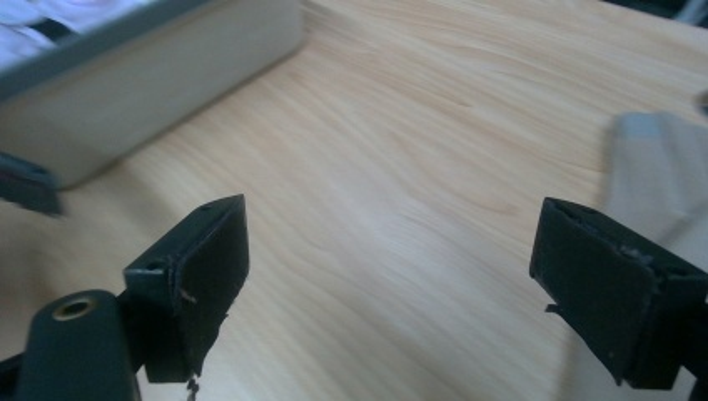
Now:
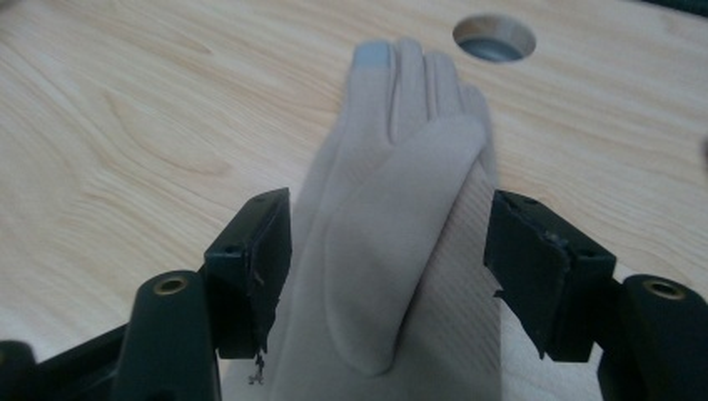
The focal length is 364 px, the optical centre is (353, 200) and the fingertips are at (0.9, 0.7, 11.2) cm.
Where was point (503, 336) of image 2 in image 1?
out of view
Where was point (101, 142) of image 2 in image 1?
[402, 175]
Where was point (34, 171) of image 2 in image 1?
[357, 192]
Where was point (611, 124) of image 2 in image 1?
out of view
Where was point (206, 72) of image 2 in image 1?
[470, 123]
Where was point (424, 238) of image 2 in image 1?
out of view
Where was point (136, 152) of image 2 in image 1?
[433, 187]
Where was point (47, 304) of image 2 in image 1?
[402, 299]
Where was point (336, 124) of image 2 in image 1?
[605, 182]
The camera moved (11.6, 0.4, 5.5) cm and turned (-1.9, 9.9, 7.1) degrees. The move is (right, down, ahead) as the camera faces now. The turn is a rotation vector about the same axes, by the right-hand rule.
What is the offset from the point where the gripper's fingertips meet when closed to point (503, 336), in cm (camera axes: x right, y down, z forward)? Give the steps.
In image 1: out of view, so can't triangulate
Depth by eye: about 12.8 cm
Right of the camera = (x - centre x) * depth / focal length = (503 - 353) * 12.8 / 364 = 5.3 cm
Down from the camera = (y - centre y) * depth / focal length = (336 - 200) * 12.8 / 364 = 4.8 cm
From the fingertips = (right, down, depth) - fingertips = (5.3, 4.8, 12.8) - (0.9, 0.7, 11.2) = (4.4, 4.1, 1.6) cm
Between the fingers? no
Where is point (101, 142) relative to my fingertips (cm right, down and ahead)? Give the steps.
In image 1: (402, 175)
Lens distortion: small
Without the rotation = (402, 175) rotated by (1.9, -9.9, -7.1) degrees = (335, 161)
Parallax in x = 335 - 101 = 234 px
Pixels from centre = 335 - 353 = -18 px
Depth = (focal length * move right - pixels from centre * move ahead) / parallax = (364 * 11.6 - (-18) * 5.5) / 234 = (4222.4 - (-99)) / 234 = 4321.4 / 234 = 18.5 cm
Right of the camera: about -13.0 cm
Down from the camera: about -2.9 cm
From the fingertips = (right, down, depth) - fingertips = (-13.0, -2.9, 18.5) - (0.9, 0.7, 11.2) = (-13.9, -3.6, 7.3) cm
Between the fingers? no
